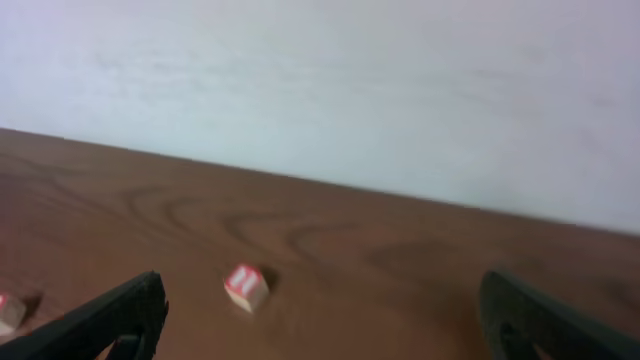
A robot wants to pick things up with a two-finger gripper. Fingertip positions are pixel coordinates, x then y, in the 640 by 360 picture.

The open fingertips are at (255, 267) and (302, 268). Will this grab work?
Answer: No

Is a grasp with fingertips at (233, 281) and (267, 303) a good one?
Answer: Yes

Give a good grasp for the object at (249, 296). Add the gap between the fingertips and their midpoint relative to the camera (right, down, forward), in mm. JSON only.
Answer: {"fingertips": [[241, 319], [256, 267]], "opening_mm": 61, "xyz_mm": [-73, 122, 350]}

